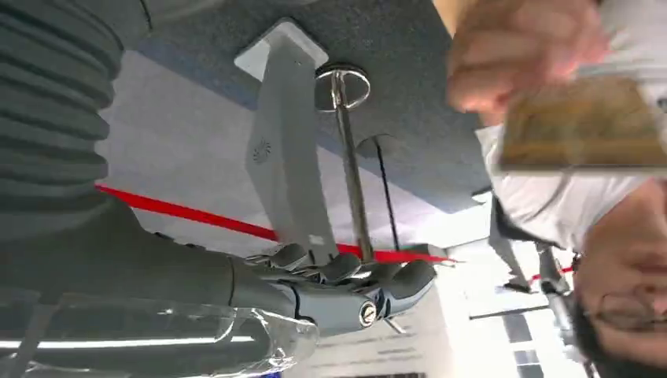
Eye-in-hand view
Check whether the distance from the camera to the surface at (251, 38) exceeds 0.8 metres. Yes.
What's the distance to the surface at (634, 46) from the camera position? Around 0.62 metres.
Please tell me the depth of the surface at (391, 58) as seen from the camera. Around 1.51 metres.
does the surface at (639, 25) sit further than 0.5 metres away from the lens Yes.
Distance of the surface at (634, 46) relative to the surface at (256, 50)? Around 1.25 metres.
